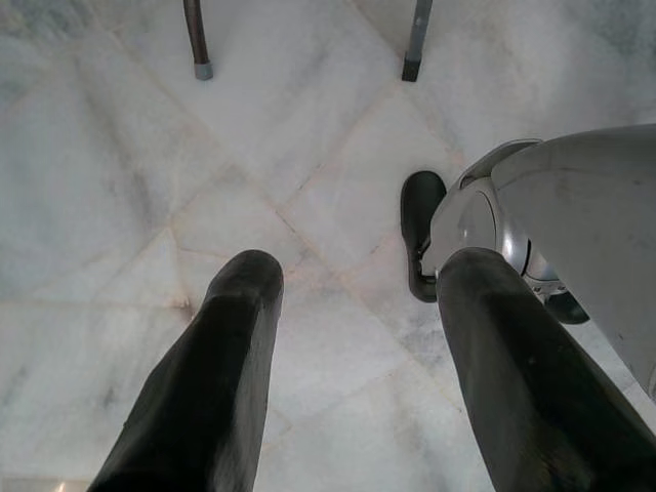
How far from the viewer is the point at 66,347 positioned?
0.683 meters

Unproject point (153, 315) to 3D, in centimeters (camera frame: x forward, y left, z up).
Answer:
(66.0, 28.2, -10.8)

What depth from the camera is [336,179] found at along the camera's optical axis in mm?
614

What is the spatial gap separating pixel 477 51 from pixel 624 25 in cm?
20.2

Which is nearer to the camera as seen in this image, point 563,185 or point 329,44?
point 563,185

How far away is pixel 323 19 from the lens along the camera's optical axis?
588mm

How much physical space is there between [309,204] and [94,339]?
0.420 meters

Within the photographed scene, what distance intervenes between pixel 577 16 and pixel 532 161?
505 millimetres

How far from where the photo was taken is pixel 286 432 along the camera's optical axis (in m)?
0.668

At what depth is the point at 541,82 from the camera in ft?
1.916

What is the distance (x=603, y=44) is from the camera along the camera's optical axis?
575 millimetres

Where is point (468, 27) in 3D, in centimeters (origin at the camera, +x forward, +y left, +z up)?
(58.0, -19.8, 31.3)

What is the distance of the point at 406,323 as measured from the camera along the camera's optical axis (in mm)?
631

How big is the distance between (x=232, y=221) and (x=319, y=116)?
205 mm

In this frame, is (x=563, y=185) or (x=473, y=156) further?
(x=473, y=156)

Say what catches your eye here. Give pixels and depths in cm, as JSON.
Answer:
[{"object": "marble floor", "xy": [133, 154], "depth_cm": 62.9}]

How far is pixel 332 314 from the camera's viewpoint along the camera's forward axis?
2.095 ft
